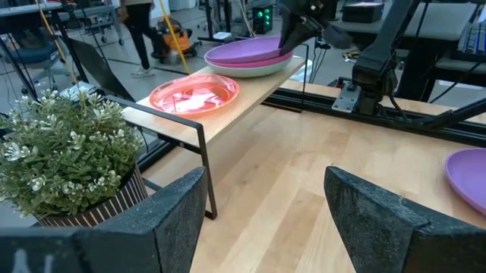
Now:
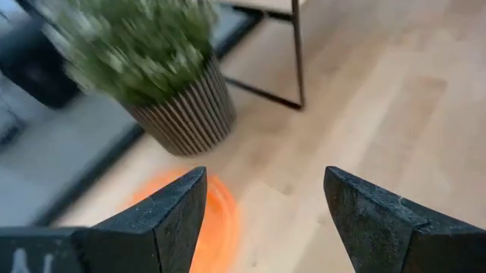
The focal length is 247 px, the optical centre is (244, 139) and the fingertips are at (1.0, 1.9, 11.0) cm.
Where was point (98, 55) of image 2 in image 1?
[20, 178]
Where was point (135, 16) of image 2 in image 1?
[64, 146]
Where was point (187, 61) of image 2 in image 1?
[106, 181]
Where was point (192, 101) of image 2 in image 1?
[107, 213]
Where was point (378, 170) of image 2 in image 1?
out of view
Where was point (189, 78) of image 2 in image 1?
[105, 194]
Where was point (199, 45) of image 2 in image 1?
[121, 166]
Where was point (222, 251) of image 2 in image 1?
out of view
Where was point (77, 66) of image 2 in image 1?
out of view
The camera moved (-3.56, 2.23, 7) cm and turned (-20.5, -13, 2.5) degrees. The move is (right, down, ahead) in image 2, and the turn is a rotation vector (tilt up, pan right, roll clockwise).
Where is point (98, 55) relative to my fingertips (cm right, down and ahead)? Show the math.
Match in image 1: (20, 178)
Lens distortion: small
With the camera's turn undone = (20, 178) rotated by (20.5, 13, -2.5) degrees = (105, 96)
Parallax in y = 96 − 55 = 41 px
Pixels from centre = 96 − 139 = -43 px
Depth = (focal length × move down − pixels from centre × move ahead) / parallax = (247 × 2.23 − (-43) × 7) / 41 = (550.81 − (-301)) / 41 = 851.81 / 41 = 20.8 cm
Right of the camera ≈ -12.5 cm
Down from the camera ≈ -7.1 cm
From the fingertips = (right, down, depth) − fingertips = (-12.5, -7.1, 20.8) − (1.0, 1.9, 11.0) = (-13.5, -9.0, 9.8) cm
If I closed now, would that point be between the fingertips? no
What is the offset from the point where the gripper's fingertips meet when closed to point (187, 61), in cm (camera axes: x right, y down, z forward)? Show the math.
Match in image 1: (106, 181)
Lens distortion: small
With the camera's turn undone = (106, 181) rotated by (20.5, 13, -2.5) degrees = (172, 96)
Parallax in y = 96 − 61 = 35 px
Pixels from centre = 96 − 139 = -43 px
Depth = (focal length × move down − pixels from centre × move ahead) / parallax = (247 × 2.23 − (-43) × 7) / 35 = (550.81 − (-301)) / 35 = 851.81 / 35 = 24.3 cm
Right of the camera = (x − centre x) × depth / focal length = (187 − 244) × 24.3 / 247 = -5.6 cm
Down from the camera = (y − centre y) × depth / focal length = (61 − 139) × 24.3 / 247 = -7.7 cm
From the fingertips = (right, down, depth) − fingertips = (-5.6, -7.7, 24.3) − (1.0, 1.9, 11.0) = (-6.6, -9.6, 13.3) cm
If I closed now, would that point be between the fingertips? no
